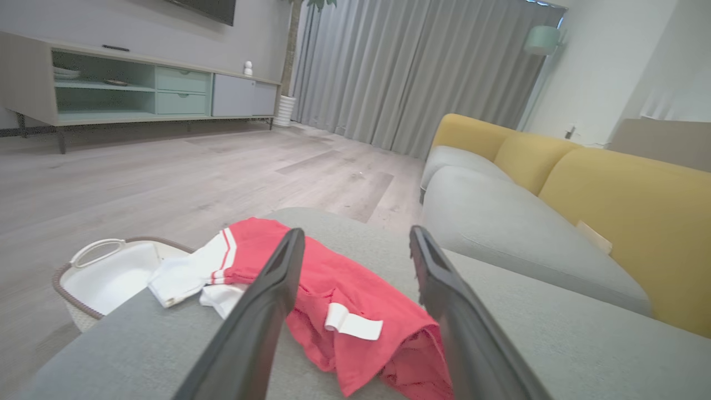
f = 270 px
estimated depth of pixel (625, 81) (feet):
5
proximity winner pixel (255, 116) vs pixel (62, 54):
pixel (62, 54)
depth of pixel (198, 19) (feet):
7
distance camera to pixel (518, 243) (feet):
2
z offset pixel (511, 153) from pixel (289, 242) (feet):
7
